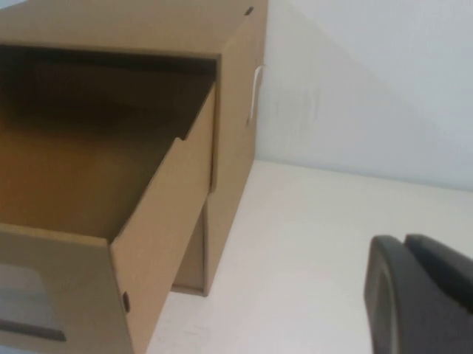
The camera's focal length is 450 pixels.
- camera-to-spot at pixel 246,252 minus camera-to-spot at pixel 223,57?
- approximately 8.1 in
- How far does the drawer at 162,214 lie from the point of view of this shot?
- approximately 12.0 in
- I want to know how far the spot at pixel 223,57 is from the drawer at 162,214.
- approximately 6.2 in
